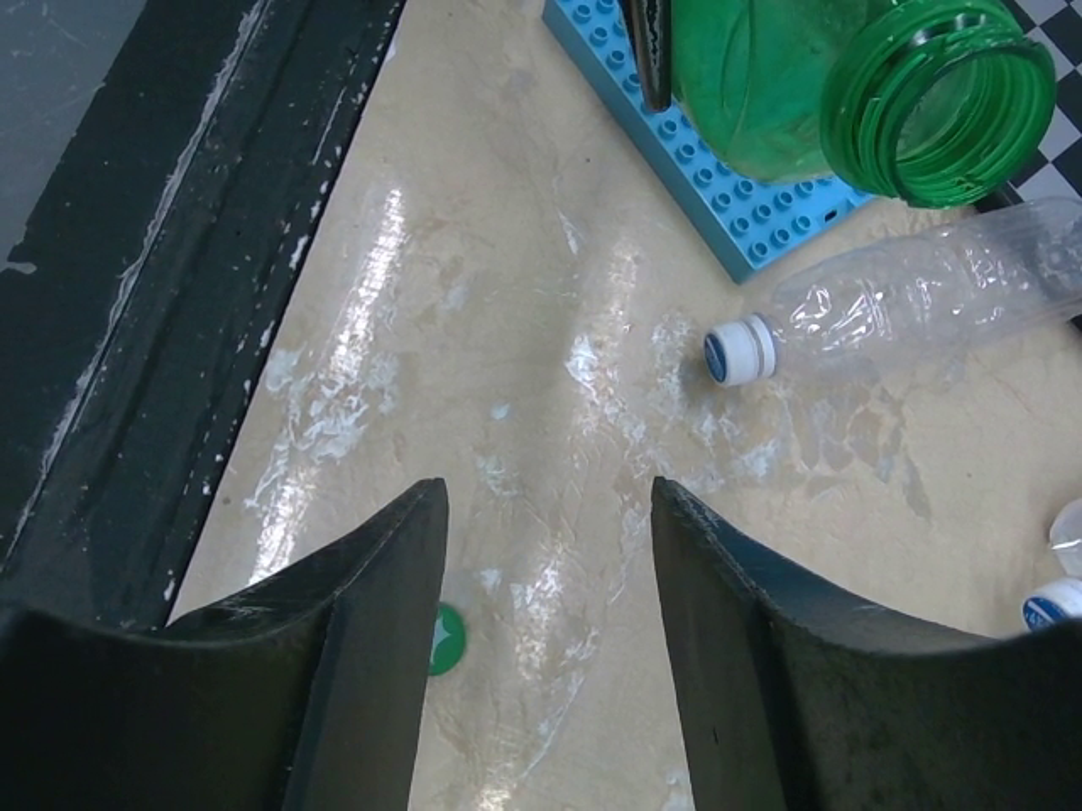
[request] Which way does the green bottle @ x=922, y=100 have to go in the picture to reach the green cap @ x=448, y=634? Up or down?
[reply] down
[request] Which way must the labelled bottle @ x=885, y=304 move to reach the green cap @ x=448, y=634, left or right?
[reply] left
[request] To get to the white cap @ x=741, y=355 in this view, which way must the green cap @ x=448, y=634 slide, left or right?
[reply] right
[request] From the viewpoint of the camera, is the green bottle @ x=922, y=100 to the right or left of the green cap @ x=448, y=634?
[reply] right
[request] If the green bottle @ x=922, y=100 stays put, does the labelled bottle @ x=885, y=304 need a nudge closer to the camera or farther from the camera to meet it?
[reply] closer
